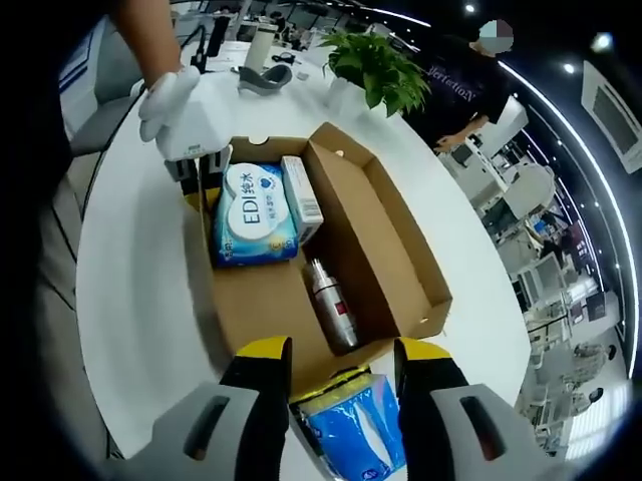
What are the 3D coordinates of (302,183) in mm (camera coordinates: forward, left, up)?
(266, 47, 80)

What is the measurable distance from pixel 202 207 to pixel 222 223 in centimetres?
2.9

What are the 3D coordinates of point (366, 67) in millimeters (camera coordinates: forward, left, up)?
(424, -78, 487)

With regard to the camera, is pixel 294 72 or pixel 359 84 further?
pixel 294 72

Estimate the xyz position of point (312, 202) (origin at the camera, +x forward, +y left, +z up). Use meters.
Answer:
(0.257, 0.032, 0.052)

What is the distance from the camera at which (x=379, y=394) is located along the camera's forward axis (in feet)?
0.590

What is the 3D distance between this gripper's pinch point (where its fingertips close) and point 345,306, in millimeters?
123

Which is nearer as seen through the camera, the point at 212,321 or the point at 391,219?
the point at 212,321

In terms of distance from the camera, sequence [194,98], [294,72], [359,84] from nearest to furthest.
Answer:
[194,98] → [359,84] → [294,72]

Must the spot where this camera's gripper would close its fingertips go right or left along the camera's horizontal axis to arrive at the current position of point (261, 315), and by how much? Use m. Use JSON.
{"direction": "left", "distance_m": 0.101}

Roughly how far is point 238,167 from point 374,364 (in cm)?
31.9

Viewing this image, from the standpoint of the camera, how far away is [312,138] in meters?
0.284

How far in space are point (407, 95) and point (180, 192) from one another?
0.605 m

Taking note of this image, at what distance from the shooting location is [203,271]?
0.214 metres

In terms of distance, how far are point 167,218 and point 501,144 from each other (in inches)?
235.77

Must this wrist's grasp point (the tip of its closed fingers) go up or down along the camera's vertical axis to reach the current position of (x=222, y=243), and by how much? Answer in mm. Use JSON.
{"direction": "up", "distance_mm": 57}

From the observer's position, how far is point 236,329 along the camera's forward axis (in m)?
0.203

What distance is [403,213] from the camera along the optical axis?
0.353 m

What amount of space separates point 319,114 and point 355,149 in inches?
12.09

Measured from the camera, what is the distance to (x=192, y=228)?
22.8cm

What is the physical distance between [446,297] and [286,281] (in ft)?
0.811

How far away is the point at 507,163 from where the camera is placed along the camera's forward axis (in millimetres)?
3725

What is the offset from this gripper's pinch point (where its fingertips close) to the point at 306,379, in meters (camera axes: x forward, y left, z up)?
(0.051, 0.043, -0.079)

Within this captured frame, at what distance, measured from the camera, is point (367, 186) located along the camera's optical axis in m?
0.365

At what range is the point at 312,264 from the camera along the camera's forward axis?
268mm

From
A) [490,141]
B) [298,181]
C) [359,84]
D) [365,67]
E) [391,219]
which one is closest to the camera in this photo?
[298,181]

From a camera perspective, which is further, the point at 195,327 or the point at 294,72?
the point at 294,72
